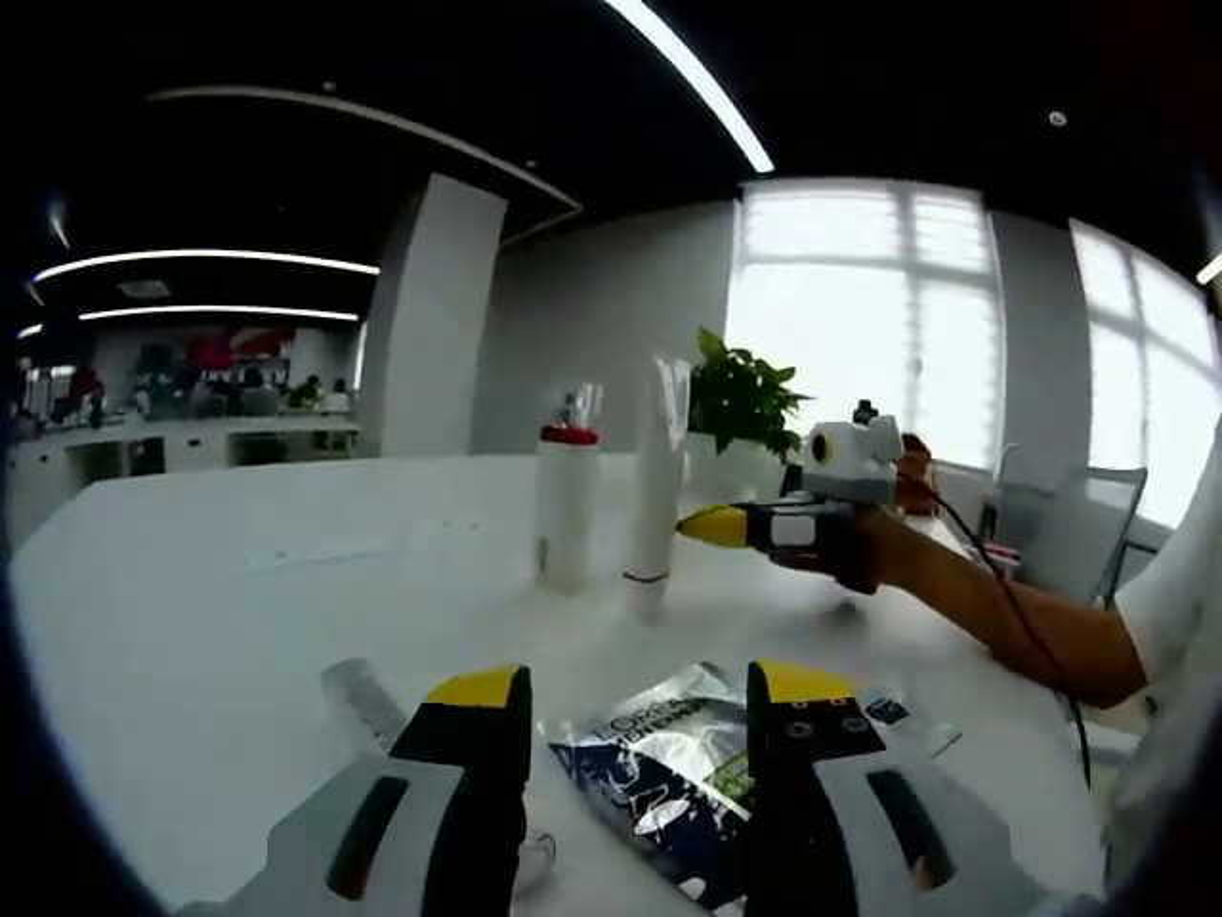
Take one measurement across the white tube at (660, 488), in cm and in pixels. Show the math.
Actual size ≈ 3.0 cm
Endpoints: (633, 486), (679, 490)
Size in the image = sqrt((679 - 633)^2 + (490 - 486)^2) = 46 px
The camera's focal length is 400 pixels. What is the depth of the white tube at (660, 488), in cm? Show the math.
Distance from the camera = focal length * actual size / size in the image = 400 * 3.0 / 46 = 26.1 cm
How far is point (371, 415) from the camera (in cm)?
230.0
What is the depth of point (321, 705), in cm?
12.8
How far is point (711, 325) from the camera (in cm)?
233.0
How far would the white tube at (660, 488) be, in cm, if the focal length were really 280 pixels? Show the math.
Distance from the camera = focal length * actual size / size in the image = 280 * 3.0 / 46 = 18.3 cm
